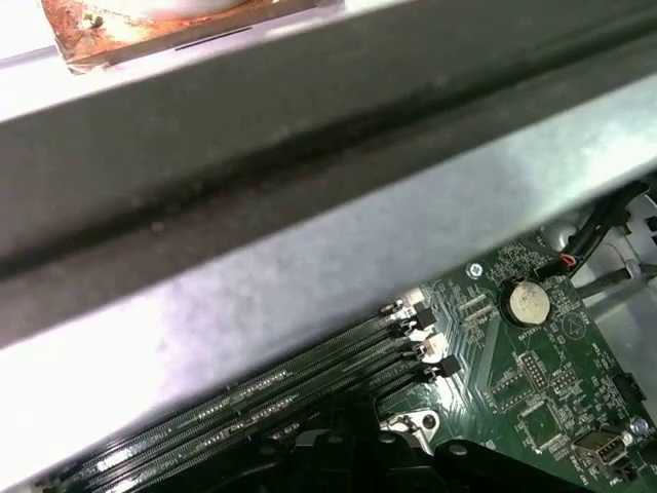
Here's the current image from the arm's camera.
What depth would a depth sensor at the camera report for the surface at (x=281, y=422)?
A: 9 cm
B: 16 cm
B

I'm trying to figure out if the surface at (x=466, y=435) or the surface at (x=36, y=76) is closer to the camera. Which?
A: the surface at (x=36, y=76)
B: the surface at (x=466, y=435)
B

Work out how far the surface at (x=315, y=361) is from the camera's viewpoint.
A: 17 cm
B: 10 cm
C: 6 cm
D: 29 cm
A

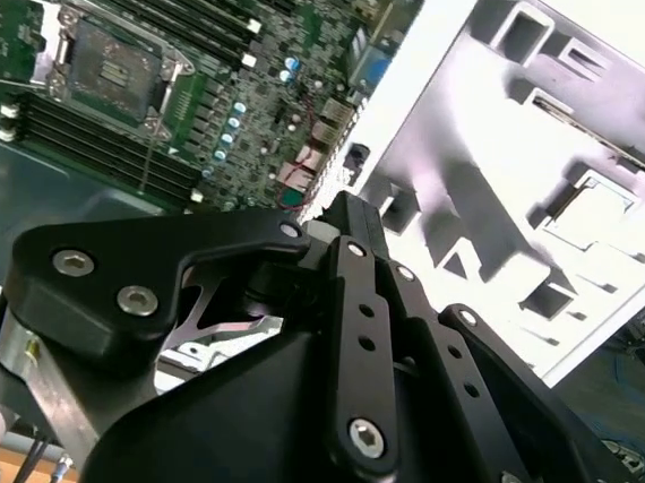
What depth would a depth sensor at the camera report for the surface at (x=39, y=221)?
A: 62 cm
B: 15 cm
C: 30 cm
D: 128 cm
C

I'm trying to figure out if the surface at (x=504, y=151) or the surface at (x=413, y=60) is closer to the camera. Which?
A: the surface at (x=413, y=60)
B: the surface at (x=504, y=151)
A

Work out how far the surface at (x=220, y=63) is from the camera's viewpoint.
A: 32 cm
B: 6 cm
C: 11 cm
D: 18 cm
A

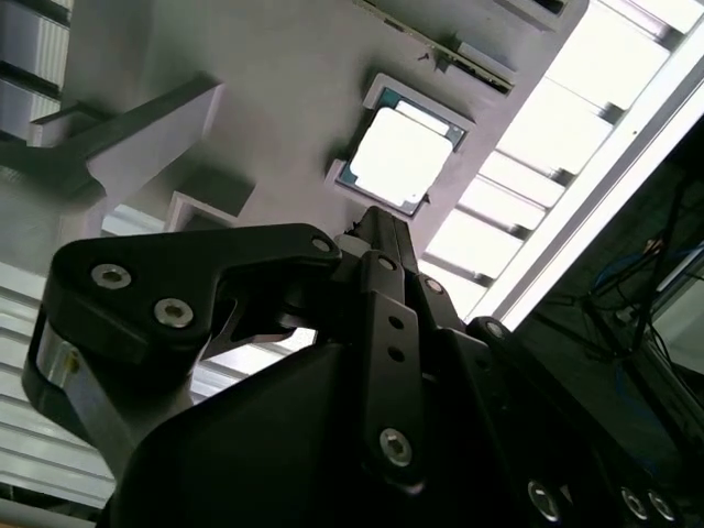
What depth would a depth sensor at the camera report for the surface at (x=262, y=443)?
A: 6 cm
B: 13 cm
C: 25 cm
A

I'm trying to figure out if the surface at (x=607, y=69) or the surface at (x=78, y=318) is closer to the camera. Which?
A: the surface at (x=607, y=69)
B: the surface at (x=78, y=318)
B

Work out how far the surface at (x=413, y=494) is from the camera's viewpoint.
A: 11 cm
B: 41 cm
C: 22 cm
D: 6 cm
D

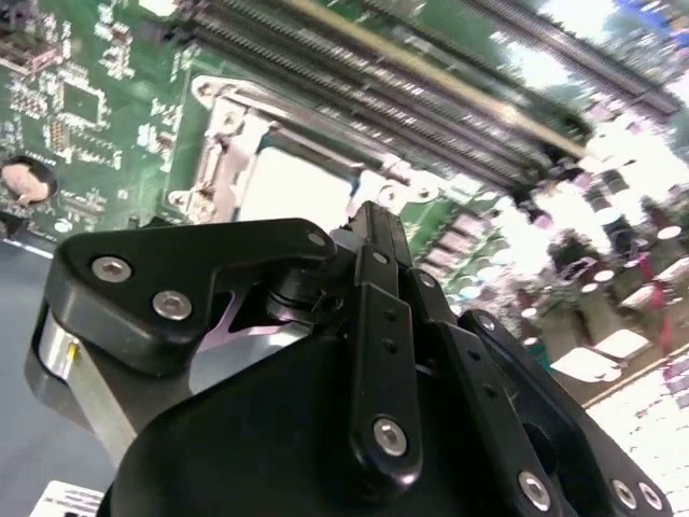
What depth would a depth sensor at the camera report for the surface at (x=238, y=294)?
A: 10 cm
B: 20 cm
A

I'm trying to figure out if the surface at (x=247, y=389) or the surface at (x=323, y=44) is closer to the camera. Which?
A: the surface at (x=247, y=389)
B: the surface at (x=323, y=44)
A

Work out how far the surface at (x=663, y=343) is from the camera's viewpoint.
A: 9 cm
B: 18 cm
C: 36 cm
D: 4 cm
B

